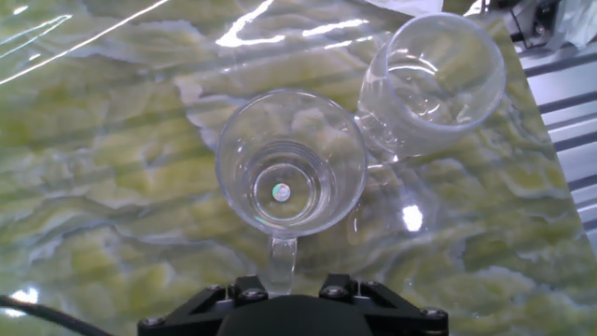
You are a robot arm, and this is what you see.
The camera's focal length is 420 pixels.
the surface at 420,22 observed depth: 10.9 in
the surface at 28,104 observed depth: 14.5 in
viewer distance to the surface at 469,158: 15.7 in
